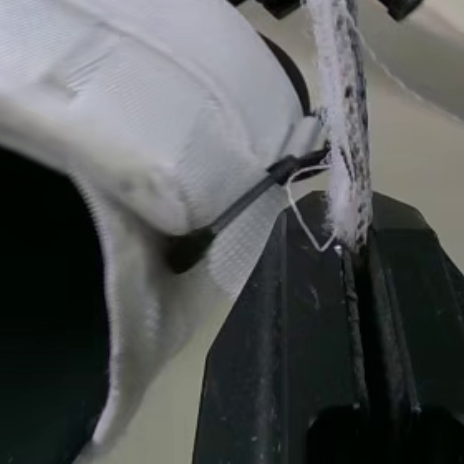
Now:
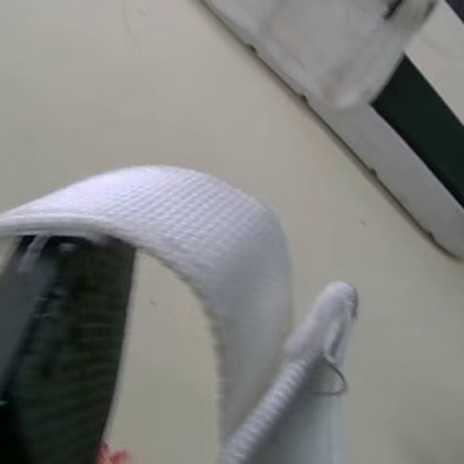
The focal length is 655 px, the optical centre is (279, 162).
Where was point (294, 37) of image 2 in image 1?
out of view
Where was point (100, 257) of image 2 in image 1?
on the gripper
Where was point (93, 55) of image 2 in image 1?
out of view
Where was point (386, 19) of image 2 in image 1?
out of view
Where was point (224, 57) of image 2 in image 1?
out of view
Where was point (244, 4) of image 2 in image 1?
out of view
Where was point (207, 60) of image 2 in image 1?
out of view
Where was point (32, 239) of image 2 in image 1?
on the gripper
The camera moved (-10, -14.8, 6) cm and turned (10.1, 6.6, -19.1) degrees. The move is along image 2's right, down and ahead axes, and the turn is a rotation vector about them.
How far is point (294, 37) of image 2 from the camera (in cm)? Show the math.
In image 1: out of view, so can't triangulate
Depth by eye ≈ 28.0 cm
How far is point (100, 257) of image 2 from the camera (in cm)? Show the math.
In image 1: it moves with the camera, so can't triangulate
Depth by eye ≈ 7.5 cm
